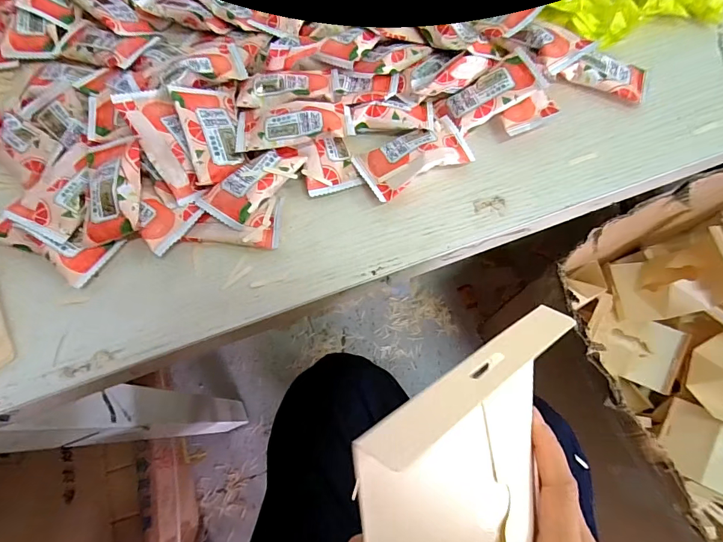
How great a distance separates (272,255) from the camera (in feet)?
0.86

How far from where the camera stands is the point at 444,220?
269 mm

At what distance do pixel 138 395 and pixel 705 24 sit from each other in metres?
0.65

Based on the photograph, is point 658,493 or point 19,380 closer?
point 19,380

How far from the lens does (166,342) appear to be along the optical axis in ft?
0.79

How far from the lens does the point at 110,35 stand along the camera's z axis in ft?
0.98

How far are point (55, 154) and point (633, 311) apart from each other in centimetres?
90.1

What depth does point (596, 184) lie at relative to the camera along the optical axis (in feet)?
0.92

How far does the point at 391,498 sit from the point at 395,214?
0.17 meters

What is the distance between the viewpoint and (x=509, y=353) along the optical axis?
0.17 m

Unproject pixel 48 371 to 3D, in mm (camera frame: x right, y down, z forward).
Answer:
(-178, 57, 234)

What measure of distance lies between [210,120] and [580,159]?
0.25 metres

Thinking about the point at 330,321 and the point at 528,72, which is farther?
the point at 330,321

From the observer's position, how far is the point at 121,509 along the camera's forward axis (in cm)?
62.9

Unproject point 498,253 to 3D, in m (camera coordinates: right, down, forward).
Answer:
(0.364, -0.045, 1.090)

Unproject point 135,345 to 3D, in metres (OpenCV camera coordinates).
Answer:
(-0.133, 0.044, 0.242)

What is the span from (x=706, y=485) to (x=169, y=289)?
2.983 feet

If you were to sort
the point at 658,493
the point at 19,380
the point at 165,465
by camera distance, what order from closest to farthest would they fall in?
1. the point at 19,380
2. the point at 658,493
3. the point at 165,465

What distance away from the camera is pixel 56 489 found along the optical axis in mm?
518

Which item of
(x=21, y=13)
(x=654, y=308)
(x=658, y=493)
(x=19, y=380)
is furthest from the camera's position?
(x=654, y=308)

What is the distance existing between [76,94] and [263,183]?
0.522 ft

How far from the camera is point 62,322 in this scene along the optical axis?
0.800 feet

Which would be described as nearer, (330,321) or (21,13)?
(21,13)
